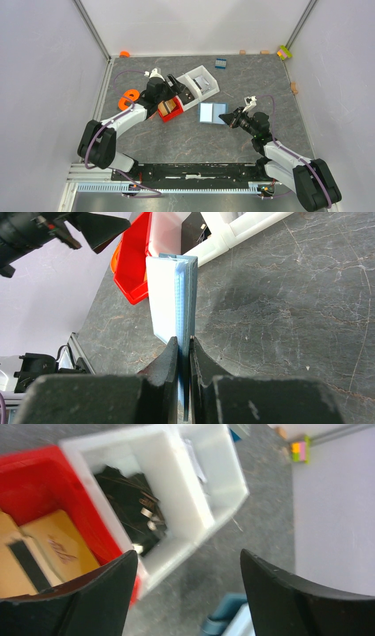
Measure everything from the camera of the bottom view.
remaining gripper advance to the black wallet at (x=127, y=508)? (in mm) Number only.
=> 103
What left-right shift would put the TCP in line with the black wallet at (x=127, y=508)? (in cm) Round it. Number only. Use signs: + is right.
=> -8
